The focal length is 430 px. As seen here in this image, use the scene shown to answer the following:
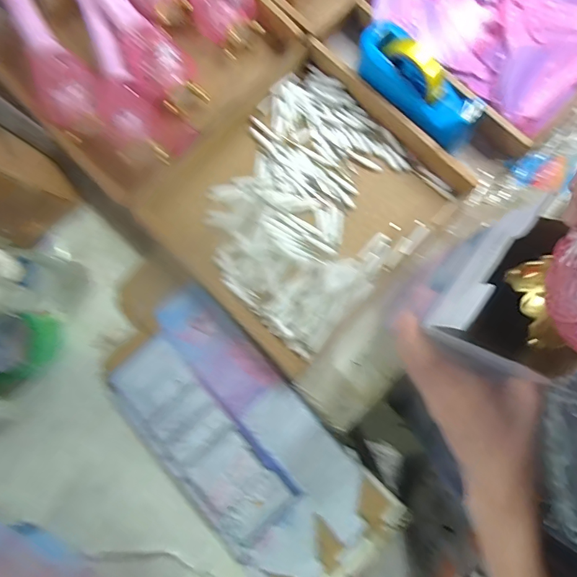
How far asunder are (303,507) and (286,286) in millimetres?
307

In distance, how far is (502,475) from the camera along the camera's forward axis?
0.353 m

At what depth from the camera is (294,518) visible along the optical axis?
62.7 centimetres

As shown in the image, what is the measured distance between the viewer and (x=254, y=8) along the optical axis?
0.642 meters

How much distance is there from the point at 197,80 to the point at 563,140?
586 mm

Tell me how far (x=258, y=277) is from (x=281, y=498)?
1.025 ft

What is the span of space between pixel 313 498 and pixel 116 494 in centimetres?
28.7

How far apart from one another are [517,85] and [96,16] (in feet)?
2.192

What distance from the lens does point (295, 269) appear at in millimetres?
645

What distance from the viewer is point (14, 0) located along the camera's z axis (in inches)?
25.45

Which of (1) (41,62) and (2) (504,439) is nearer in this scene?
(2) (504,439)

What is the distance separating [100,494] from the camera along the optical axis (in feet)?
2.179

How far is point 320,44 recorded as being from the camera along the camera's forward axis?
2.086 ft

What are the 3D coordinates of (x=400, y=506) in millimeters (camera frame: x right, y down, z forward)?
(158, 304, 630)

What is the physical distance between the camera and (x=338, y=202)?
0.664 meters

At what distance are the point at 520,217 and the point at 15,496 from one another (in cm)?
75.3

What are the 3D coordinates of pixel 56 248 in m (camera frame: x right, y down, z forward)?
(-0.365, -0.065, 0.690)

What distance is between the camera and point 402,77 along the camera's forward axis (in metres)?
0.588

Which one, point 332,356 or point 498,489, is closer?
point 498,489

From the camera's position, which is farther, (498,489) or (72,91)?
(72,91)

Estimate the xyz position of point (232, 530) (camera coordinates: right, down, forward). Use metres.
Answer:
(-0.076, 0.334, 0.634)
